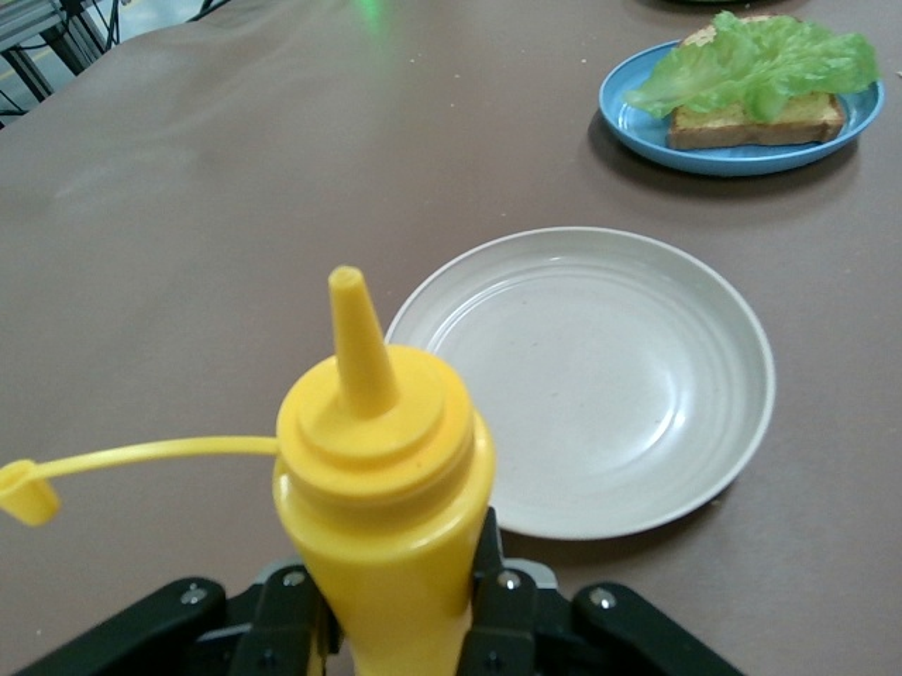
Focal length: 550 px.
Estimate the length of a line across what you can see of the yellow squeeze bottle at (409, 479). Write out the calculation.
True size ≈ 4.0 cm
Opposite edges: (278, 458), (489, 493)
Size in pixels = sqrt((489 - 278)^2 + (493 - 458)^2) = 214 px
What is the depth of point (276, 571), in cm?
12.0
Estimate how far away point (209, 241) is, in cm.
44.7
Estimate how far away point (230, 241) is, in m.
0.44
